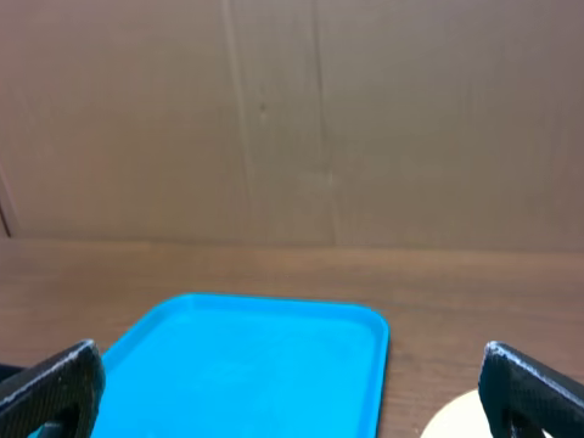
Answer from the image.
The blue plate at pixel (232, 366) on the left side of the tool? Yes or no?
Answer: yes
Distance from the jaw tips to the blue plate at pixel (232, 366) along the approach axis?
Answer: 0.236 meters
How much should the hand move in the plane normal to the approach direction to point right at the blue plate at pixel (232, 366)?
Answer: 0.061 meters to the left, 0.240 meters down
